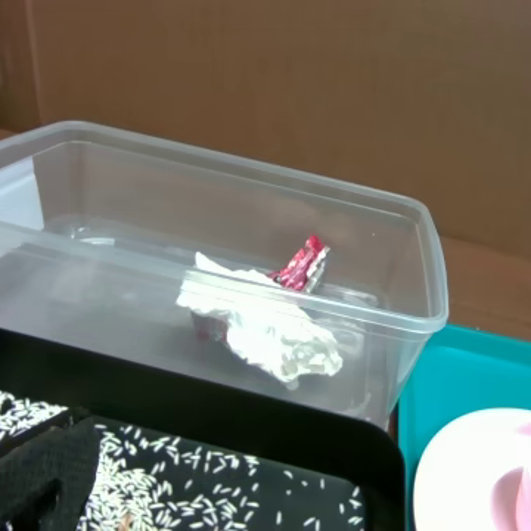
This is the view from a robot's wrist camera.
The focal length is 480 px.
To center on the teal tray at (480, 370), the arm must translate right.
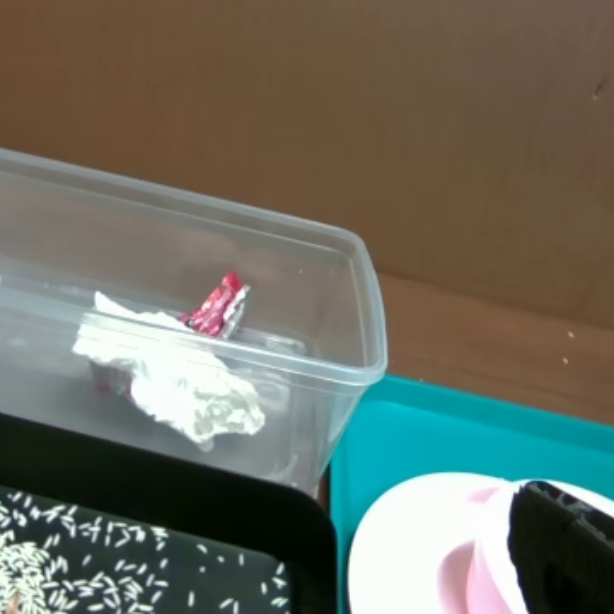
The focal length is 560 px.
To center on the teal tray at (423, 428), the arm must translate right.
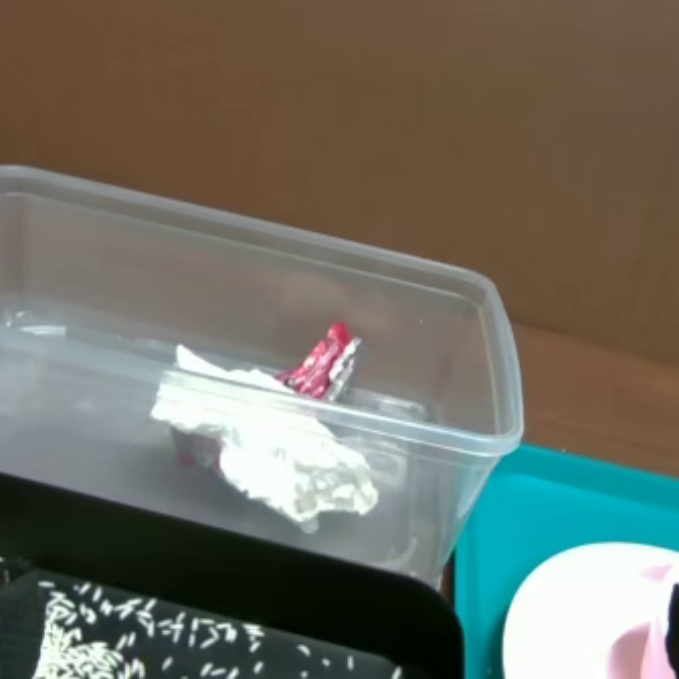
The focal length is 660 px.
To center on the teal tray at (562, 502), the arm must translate right.
